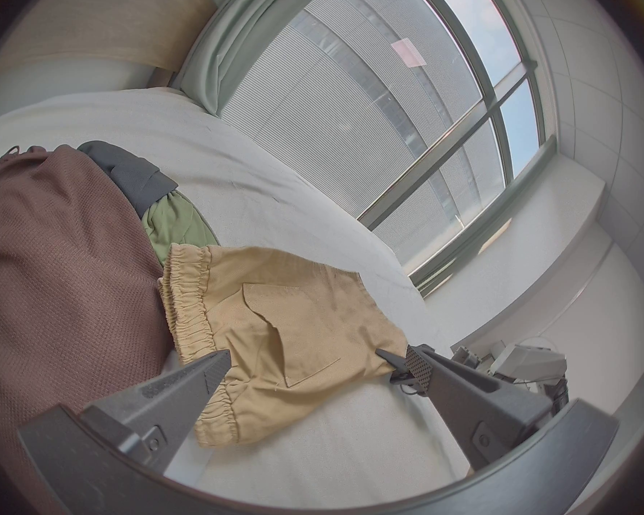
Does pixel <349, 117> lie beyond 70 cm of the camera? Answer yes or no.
yes
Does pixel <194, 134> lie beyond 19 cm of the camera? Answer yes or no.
yes
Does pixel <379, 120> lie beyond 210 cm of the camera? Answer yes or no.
no
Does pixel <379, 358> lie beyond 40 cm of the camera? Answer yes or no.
no
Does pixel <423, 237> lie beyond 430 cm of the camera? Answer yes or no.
no
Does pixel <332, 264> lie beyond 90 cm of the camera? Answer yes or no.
no
